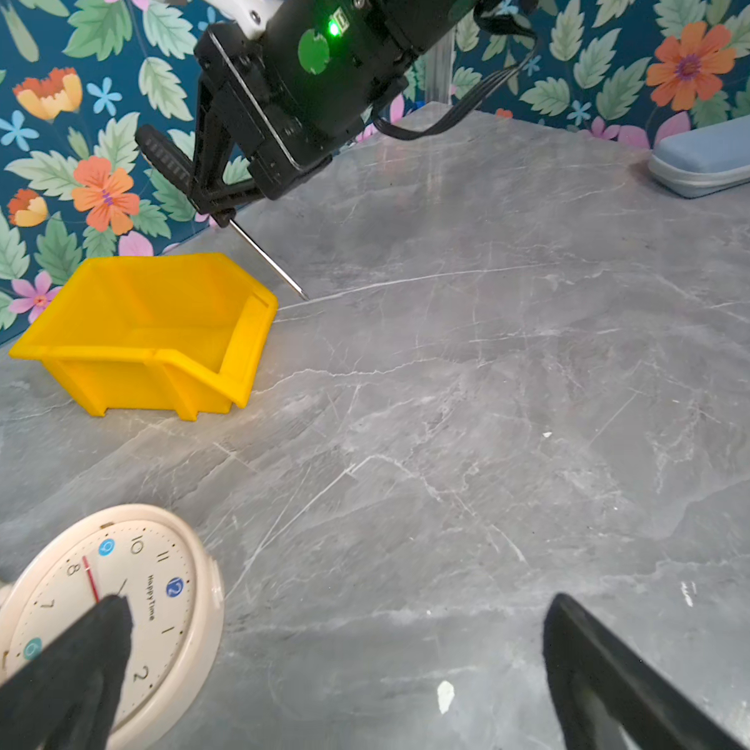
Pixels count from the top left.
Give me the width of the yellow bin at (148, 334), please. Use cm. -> Close to 13.4 centimeters.
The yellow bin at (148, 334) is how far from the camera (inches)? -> Looks like 17.7 inches.
